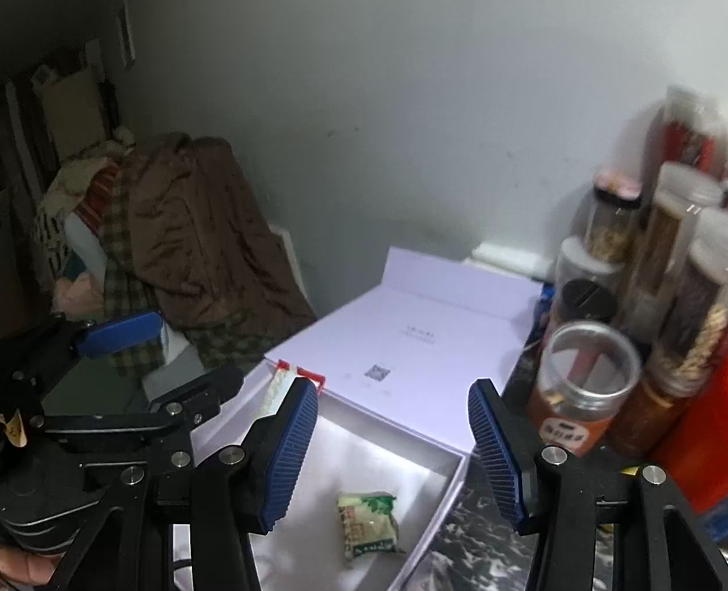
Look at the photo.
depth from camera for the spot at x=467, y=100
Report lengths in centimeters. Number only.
39.2
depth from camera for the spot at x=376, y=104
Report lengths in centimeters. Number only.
49.4
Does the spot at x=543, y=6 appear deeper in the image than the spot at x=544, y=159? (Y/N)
N.
